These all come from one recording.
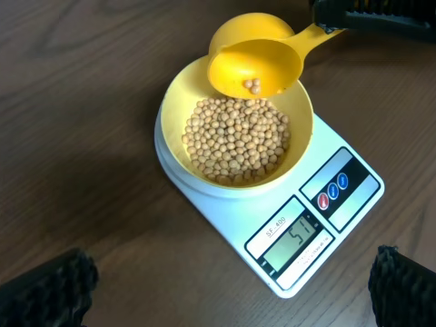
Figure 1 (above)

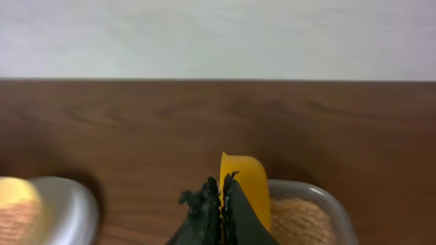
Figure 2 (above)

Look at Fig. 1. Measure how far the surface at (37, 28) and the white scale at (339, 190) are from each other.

Somewhere around 39.2cm.

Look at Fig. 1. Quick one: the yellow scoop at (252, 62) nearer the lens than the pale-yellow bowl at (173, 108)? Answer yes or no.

Yes.

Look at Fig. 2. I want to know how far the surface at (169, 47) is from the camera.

Around 44.8cm.

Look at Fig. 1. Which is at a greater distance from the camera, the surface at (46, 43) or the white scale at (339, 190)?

The surface at (46, 43) is deeper.

